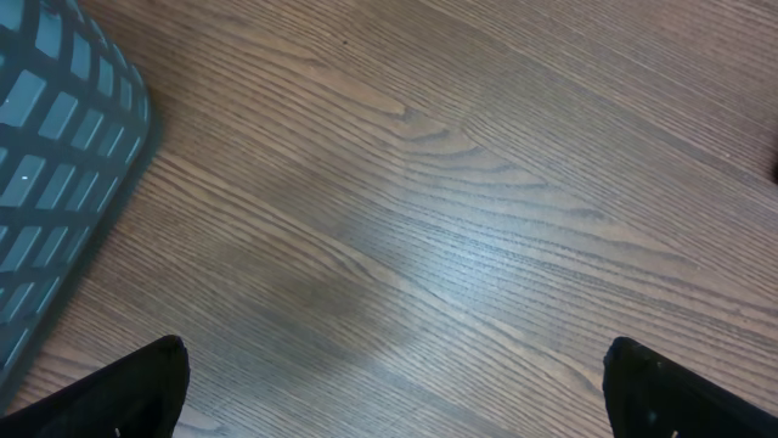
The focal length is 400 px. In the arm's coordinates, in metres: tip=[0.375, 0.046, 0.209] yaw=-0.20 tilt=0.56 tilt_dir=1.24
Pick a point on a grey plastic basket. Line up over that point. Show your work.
Grey plastic basket: at (79, 125)
Where the gripper would land: (366, 292)
Offset right in the image ≈ -0.152 m
Offset up in the image ≈ 0.091 m
Image right, in the arm's axes = (cos(yaw), sin(yaw)) = (cos(-0.20), sin(-0.20)) = (0.980, -0.199)
Image up, in the arm's axes = (-sin(yaw), cos(yaw)) = (0.199, 0.980)
Move = offset right · image right + offset up · image up = -0.152 · (0.980, -0.199) + 0.091 · (0.199, 0.980) = (-0.131, 0.119) m
Goal = tip + move = (0.375, 0.046) + (-0.131, 0.119) = (0.244, 0.165) m
Distance to move = √((-0.131)² + 0.119²) = 0.177 m
Lined up already (within 0.02 m)? 0.177 ≥ 0.02, so no
